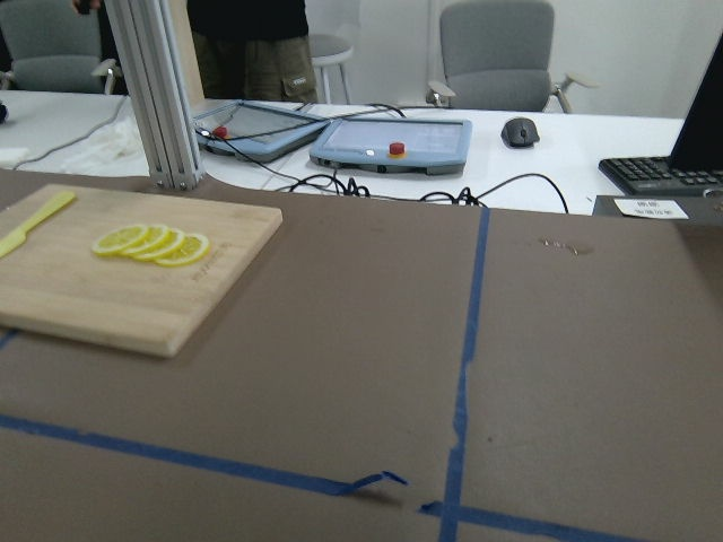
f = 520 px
proximity winner the spot at (688,312) vs the spot at (643,445):
the spot at (643,445)
depth at the spot at (2,489):
0.331 meters
est. distance the spot at (2,489) to the spot at (207,123):
0.782 meters
Euclidean the spot at (48,224)–the spot at (688,312):
0.604 meters
more distant: the spot at (207,123) or the spot at (303,513):
the spot at (207,123)
the spot at (48,224) range from camera:
0.528 meters
